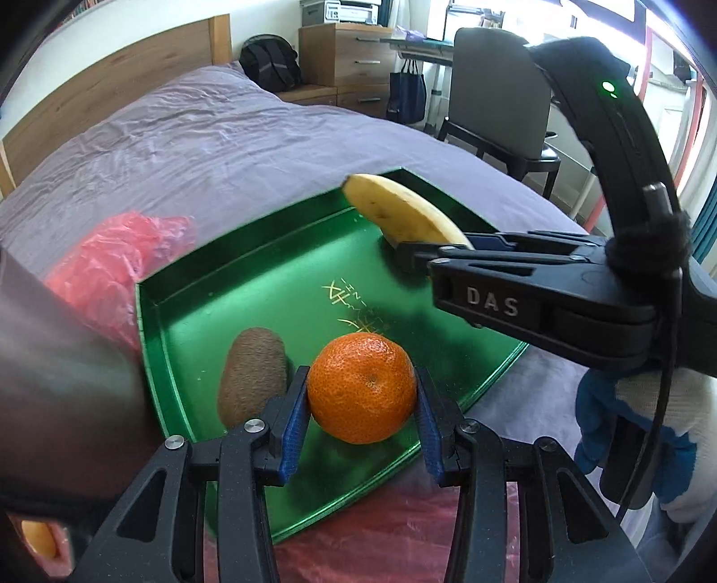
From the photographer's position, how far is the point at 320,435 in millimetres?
152

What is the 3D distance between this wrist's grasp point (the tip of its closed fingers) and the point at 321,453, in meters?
0.06

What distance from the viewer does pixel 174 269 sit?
19.7 centimetres

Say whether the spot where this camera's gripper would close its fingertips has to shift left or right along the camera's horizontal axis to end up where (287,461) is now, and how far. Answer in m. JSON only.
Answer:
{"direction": "left", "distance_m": 0.020}

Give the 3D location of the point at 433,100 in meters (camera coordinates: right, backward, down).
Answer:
(0.462, -1.339, -1.261)

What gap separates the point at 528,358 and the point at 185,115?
40.35 inches

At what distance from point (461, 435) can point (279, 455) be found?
0.05 m

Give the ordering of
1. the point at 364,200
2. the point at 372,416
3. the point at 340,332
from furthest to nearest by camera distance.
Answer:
1. the point at 340,332
2. the point at 364,200
3. the point at 372,416

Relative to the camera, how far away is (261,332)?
163 millimetres

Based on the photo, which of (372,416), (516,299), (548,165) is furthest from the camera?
(548,165)

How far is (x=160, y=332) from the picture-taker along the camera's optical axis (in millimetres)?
184

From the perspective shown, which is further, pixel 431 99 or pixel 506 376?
pixel 431 99

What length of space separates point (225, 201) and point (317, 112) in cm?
43.1

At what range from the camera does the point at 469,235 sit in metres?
0.16

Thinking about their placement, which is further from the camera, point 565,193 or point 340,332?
point 565,193

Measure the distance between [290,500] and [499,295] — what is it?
0.15m

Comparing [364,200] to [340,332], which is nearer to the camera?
[364,200]

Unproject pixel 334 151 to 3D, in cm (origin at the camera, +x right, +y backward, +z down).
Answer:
(-3.6, -36.2, -22.3)

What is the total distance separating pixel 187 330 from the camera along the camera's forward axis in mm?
189

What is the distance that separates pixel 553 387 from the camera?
160mm

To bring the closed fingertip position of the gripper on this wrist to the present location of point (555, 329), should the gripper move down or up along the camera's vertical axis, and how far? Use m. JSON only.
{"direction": "up", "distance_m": 0.028}

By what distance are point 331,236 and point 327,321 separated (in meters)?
0.09

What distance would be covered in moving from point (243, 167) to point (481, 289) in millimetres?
378

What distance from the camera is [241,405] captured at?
0.13m

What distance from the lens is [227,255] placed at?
225mm

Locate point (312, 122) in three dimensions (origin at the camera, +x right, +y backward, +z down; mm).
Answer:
(-99, -484, -378)

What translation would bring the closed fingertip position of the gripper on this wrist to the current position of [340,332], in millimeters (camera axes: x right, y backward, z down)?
(-13, -63, -13)
